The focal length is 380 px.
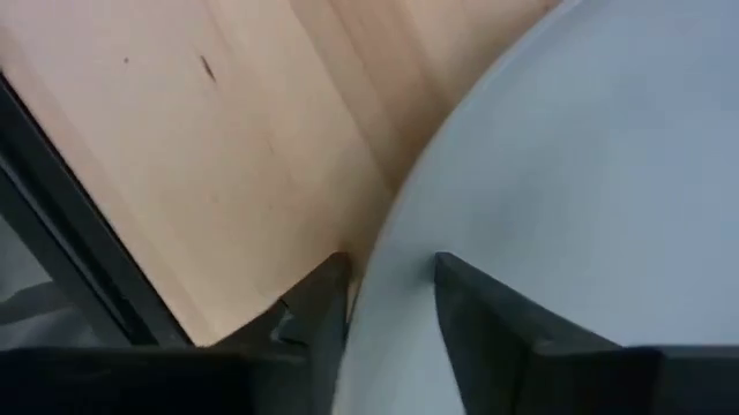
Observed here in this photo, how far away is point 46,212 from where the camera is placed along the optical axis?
9.1 centimetres

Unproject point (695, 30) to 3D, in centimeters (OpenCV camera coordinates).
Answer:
(8.4, -4.5, 9.6)

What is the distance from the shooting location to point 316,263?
0.10m

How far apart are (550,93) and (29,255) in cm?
13.5

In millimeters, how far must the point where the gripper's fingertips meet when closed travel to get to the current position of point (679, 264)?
87

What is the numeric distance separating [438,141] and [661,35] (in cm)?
6.3

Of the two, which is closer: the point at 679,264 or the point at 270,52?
the point at 270,52

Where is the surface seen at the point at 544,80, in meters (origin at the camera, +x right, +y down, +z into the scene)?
(0.043, -0.031, 0.092)

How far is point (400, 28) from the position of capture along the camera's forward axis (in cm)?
9.5

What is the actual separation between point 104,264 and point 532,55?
0.12 m

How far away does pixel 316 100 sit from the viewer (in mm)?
96

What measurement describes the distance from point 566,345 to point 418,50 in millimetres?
75

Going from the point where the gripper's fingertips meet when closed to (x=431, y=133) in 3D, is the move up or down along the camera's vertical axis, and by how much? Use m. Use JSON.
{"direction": "up", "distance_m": 0.038}

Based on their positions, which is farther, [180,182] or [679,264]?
[679,264]

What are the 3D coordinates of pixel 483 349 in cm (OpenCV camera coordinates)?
(2.3, 2.9, 7.4)

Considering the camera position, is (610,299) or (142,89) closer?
(142,89)

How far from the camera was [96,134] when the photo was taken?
9.0cm

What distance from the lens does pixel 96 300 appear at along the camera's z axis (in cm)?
9.6

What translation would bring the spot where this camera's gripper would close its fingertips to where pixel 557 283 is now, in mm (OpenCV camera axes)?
(45, 5, 2)

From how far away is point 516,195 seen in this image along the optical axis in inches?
4.02

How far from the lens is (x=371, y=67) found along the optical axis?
0.10 m

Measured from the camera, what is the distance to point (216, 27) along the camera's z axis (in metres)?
0.09

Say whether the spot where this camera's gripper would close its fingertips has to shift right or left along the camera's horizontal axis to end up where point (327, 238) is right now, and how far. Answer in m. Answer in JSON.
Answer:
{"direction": "left", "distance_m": 0.022}

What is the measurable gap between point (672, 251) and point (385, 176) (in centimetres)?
9.3

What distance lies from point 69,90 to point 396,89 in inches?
3.07
